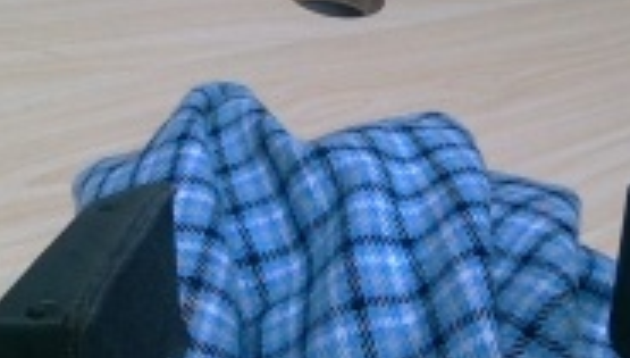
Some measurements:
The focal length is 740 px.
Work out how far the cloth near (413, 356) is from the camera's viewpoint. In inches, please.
4.2 inches
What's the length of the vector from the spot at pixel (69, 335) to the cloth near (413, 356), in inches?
2.1 inches
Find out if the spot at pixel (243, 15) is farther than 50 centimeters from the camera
No
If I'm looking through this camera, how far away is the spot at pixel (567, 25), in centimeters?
38.6 centimeters
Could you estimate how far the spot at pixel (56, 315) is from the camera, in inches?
2.7 inches
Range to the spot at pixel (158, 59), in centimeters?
30.8 centimeters
